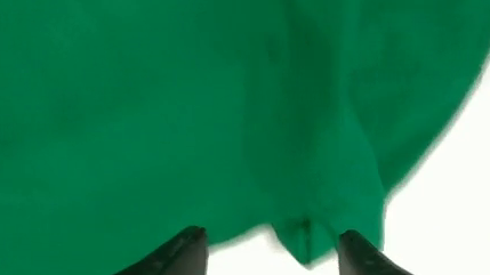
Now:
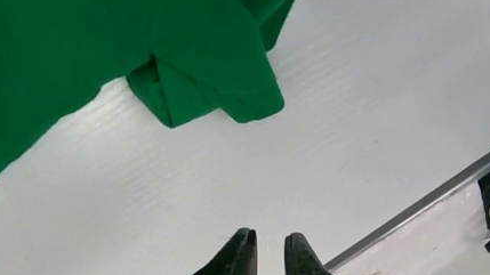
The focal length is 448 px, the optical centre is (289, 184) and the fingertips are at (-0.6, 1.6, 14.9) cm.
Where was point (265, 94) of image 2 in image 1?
[373, 232]
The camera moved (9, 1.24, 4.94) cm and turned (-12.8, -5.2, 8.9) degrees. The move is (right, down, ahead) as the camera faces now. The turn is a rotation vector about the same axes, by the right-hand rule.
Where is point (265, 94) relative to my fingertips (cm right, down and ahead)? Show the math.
In image 1: (373, 232)
Lens distortion: small
With the camera's turn undone = (373, 232) rotated by (12.8, 5.2, -8.9) degrees = (415, 115)
Shift in x = 415 - 265 = 150 px
Pixels from centre = 415 - 289 = 126 px
Depth = (focal length * move right - pixels from centre * move ahead) / shift = (448 * 9 - 126 * 4.94) / 150 = (4032 - 622.44) / 150 = 3409.56 / 150 = 22.7 cm
Right of the camera = (x - centre x) * depth / focal length = (265 - 289) * 22.7 / 448 = -1.2 cm
Down from the camera = (y - centre y) * depth / focal length = (94 - 184) * 22.7 / 448 = -4.6 cm
From the fingertips = (right, down, depth) - fingertips = (-1.2, -4.6, 22.7) - (-0.6, 1.6, 14.9) = (-0.6, -6.2, 7.8) cm
Between the fingers? no
